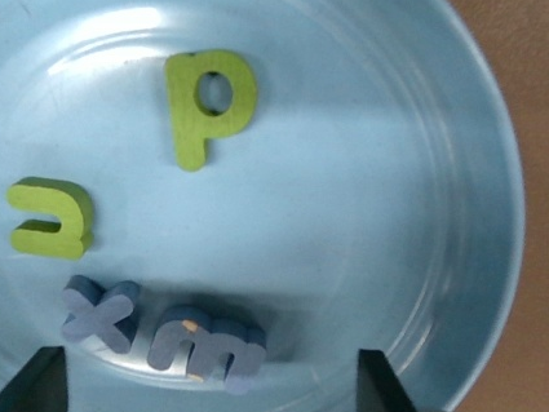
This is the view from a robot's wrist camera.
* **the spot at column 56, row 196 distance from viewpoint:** 5.7 in
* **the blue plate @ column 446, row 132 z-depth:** 5.3 in
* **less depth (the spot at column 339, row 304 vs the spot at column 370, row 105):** the spot at column 370, row 105
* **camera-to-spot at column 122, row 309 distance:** 6.3 in
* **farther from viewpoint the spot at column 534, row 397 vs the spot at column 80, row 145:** the spot at column 534, row 397
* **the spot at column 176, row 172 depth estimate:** 5.9 in
